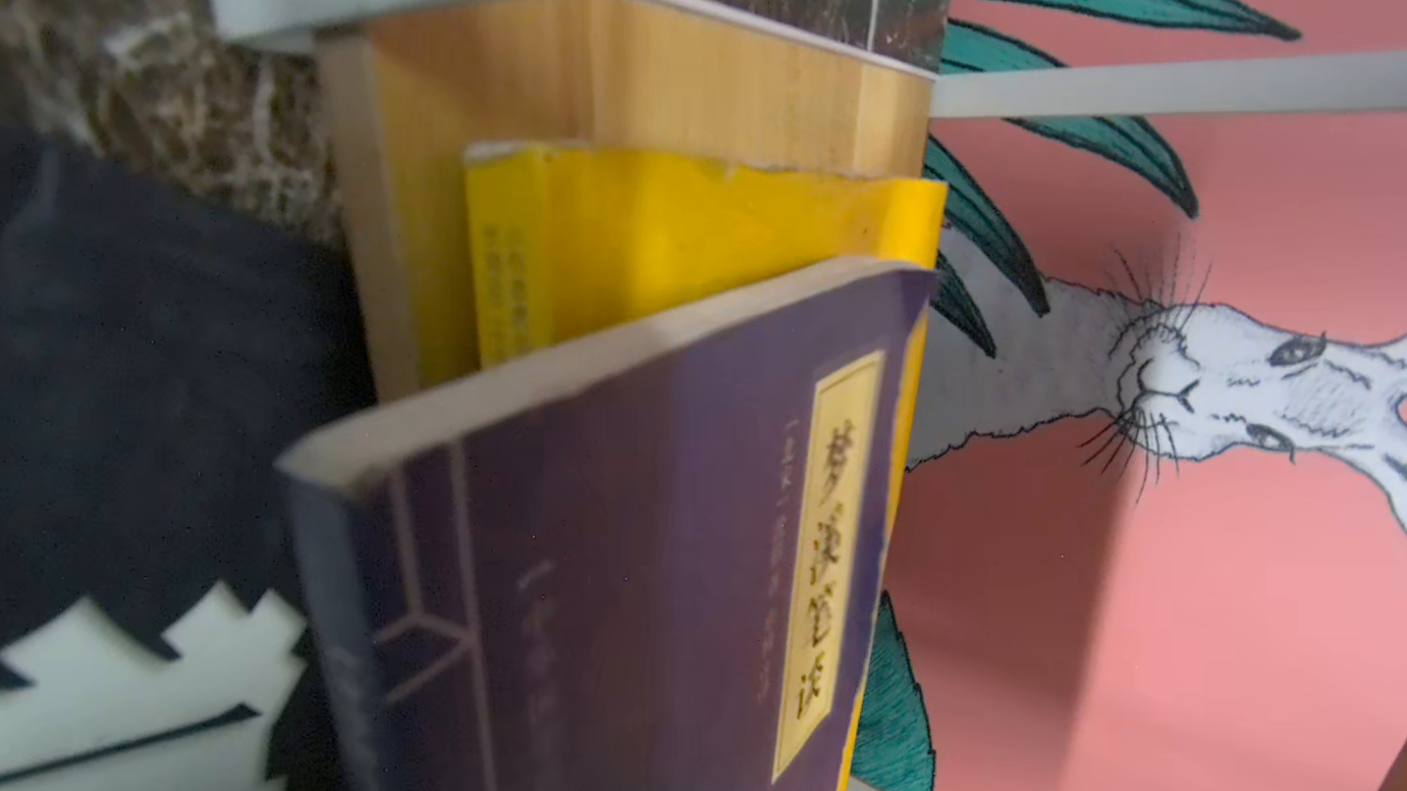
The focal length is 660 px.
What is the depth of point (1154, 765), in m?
0.341
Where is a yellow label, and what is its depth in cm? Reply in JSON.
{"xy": [849, 388], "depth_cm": 12.6}
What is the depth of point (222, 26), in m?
0.089
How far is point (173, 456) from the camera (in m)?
0.083
